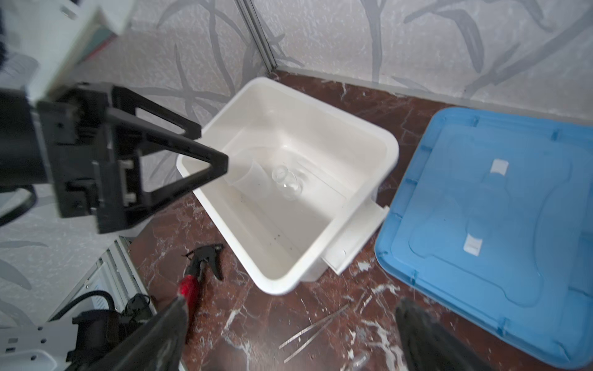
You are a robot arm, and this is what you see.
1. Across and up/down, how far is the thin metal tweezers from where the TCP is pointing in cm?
6.3 centimetres to the right, 25.8 centimetres down
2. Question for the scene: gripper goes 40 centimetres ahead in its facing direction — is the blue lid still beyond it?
No
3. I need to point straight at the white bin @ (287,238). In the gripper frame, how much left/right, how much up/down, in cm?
0.1 centimetres to the right, 19.8 centimetres down
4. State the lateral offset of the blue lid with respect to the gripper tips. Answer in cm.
30.6 centimetres to the right
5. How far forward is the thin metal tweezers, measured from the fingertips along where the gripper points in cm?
15.5 centimetres
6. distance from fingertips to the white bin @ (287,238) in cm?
34.5 centimetres
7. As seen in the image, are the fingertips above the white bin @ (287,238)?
No
